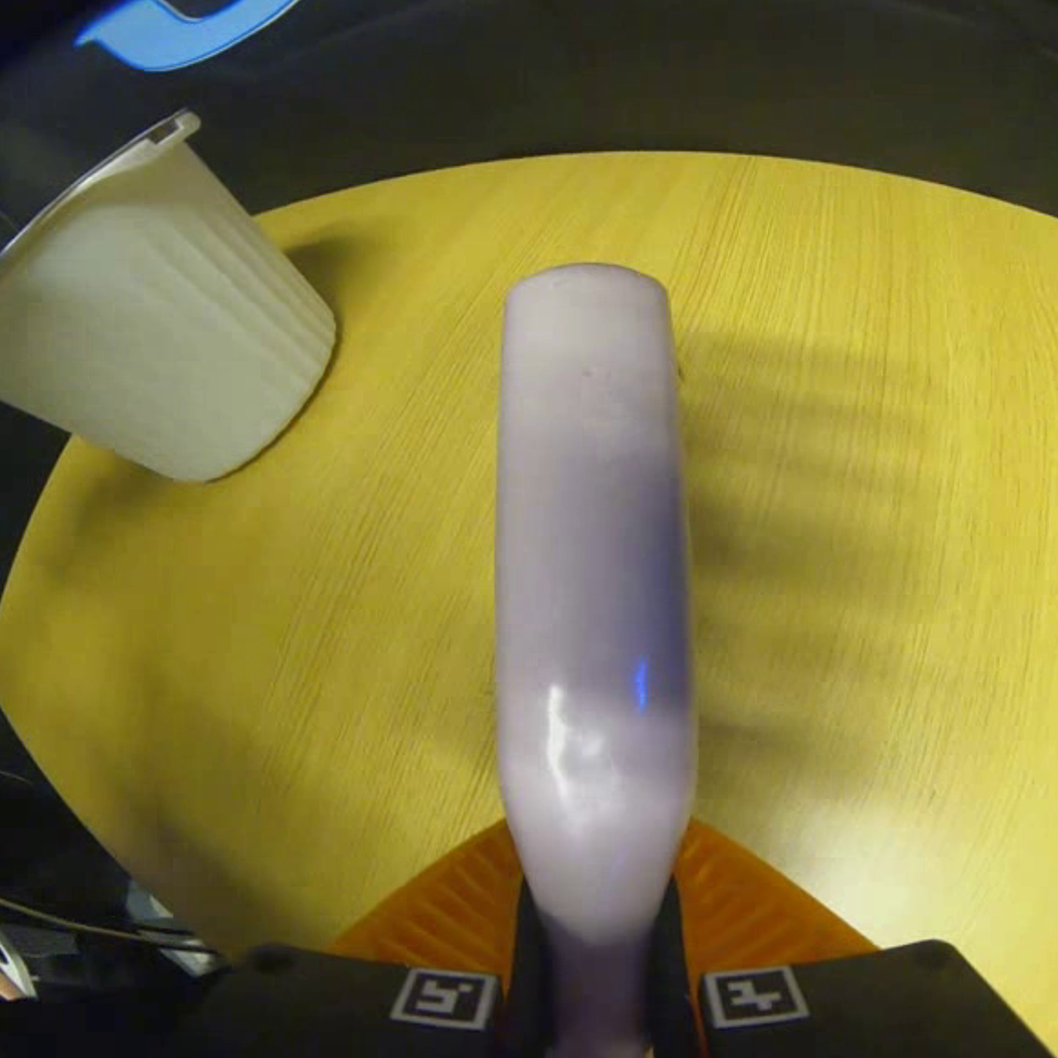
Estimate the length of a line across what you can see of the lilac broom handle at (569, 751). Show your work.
True size ~ 3.3 cm
Endpoints: (499, 755), (694, 746)
Size in pixels = sqrt((694 - 499)**2 + (755 - 746)**2) = 195 px
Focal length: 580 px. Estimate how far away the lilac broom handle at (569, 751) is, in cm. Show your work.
Depth = focal length * true size / size in pixels = 580 * 3.3 / 195 = 9.8 cm
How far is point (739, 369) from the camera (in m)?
0.181
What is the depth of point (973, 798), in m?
0.132
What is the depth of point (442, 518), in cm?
19.4
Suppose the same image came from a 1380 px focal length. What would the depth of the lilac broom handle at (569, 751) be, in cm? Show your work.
Depth = focal length * true size / size in pixels = 1380 * 3.3 / 195 = 23.4 cm
